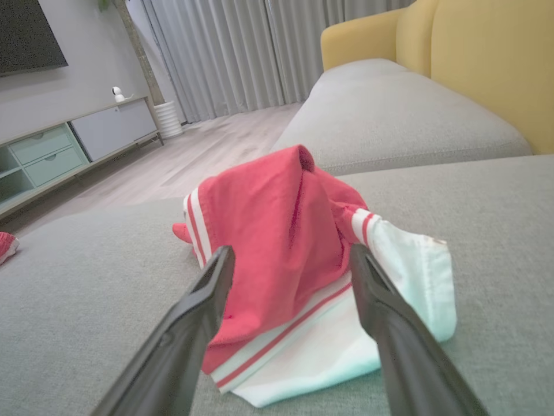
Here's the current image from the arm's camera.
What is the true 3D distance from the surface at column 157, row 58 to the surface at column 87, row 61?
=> 112.4 cm
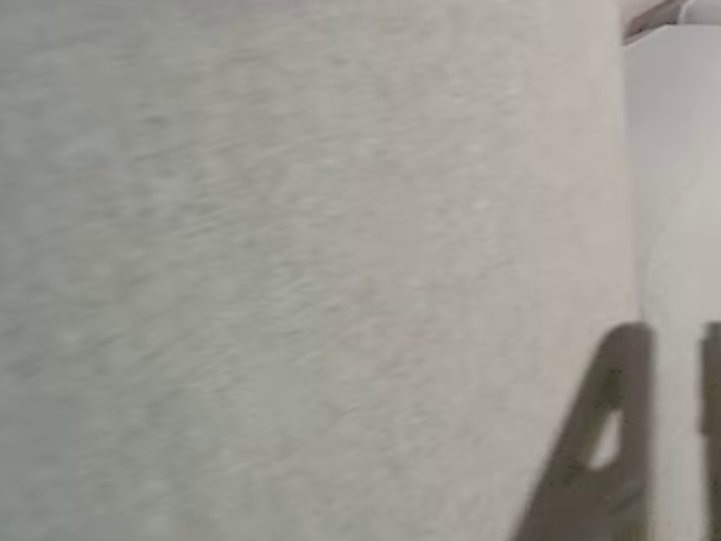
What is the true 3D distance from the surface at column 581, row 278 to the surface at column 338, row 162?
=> 15.2 cm
